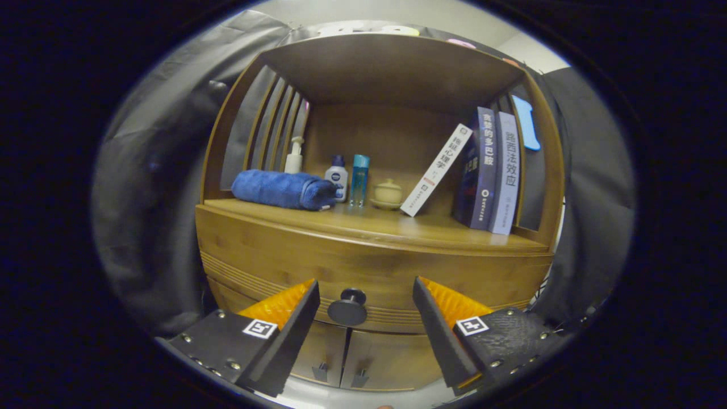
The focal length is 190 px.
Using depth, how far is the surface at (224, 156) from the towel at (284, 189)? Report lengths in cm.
14.3 centimetres
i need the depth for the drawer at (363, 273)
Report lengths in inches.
7.3 inches
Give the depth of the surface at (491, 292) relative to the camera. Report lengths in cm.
17.9 centimetres
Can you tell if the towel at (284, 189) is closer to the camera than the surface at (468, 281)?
no
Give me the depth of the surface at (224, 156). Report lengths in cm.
23.4 centimetres
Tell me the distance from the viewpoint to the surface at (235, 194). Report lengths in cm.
26.4 centimetres
